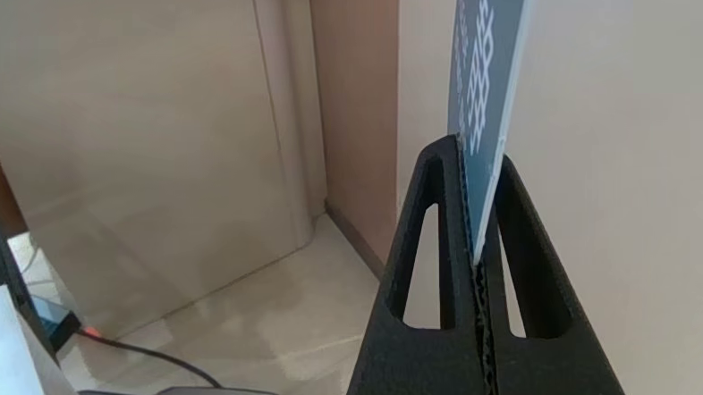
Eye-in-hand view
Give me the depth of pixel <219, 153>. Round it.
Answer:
96 cm
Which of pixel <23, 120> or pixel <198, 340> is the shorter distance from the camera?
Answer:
pixel <23, 120>
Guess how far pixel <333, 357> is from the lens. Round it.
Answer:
103 cm
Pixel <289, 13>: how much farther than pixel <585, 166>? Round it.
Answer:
47 cm
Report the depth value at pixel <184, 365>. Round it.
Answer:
103 cm
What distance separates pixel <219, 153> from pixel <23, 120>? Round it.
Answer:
28 cm
